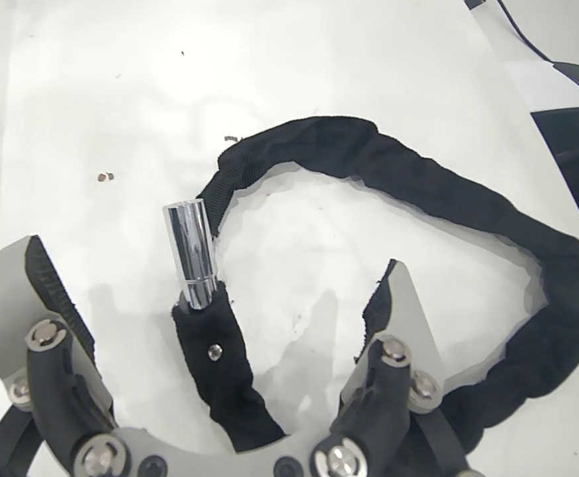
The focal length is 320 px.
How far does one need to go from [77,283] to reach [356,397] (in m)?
0.14

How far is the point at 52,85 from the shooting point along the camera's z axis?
0.598 ft

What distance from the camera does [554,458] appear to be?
170 millimetres

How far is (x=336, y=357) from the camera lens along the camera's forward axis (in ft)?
0.54

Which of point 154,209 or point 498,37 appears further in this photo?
point 498,37

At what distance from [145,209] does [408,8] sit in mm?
252

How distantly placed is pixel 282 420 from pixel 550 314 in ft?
0.49

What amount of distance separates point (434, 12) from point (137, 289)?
299 millimetres

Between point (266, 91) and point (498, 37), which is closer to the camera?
point (266, 91)

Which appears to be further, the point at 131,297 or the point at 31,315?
the point at 131,297

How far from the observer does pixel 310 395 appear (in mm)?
156

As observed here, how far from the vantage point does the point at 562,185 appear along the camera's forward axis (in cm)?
23.0

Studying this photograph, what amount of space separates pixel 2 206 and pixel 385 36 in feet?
0.92

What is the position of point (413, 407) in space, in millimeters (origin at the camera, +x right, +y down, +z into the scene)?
(31, 42, 84)

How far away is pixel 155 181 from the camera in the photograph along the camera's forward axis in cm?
17.6

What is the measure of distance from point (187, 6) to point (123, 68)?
2.85 inches

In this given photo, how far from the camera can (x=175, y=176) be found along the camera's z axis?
0.18 m

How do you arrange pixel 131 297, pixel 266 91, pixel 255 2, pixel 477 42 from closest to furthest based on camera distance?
pixel 131 297
pixel 266 91
pixel 255 2
pixel 477 42

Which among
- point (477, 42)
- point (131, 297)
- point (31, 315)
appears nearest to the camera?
point (31, 315)

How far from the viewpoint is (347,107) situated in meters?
0.22

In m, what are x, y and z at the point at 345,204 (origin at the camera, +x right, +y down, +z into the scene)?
(0.032, -0.020, 0.195)

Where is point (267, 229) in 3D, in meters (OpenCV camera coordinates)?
(-0.012, -0.005, 0.180)

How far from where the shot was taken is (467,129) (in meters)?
0.23
